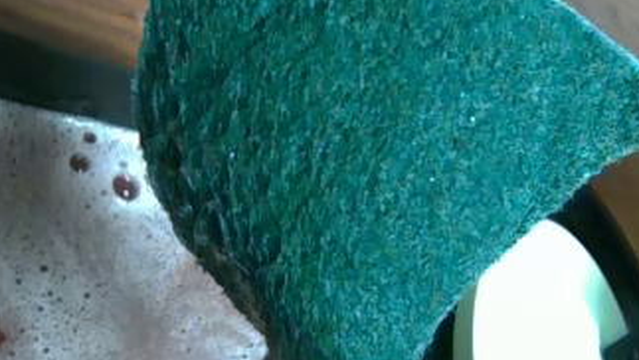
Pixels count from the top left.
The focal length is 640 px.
Input: Please report the distance between the lens and pixel <363, 147>. Report lengths in millimeters. Roughly is fine.
Output: That's 74mm.
Input: How far is pixel <82, 246> from me, looking through this camera in millimeters? Roughly is fine.
Output: 219mm from the camera.
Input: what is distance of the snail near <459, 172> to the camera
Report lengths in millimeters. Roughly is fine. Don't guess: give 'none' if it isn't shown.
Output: none
Input: I'd like to know the distance between the sponge near <374, 131> and pixel <111, 175>. Report lengths in millimeters. Roughly is fine. Don't guess: give 'none' if it isn't shown.
Output: They're about 178mm apart.
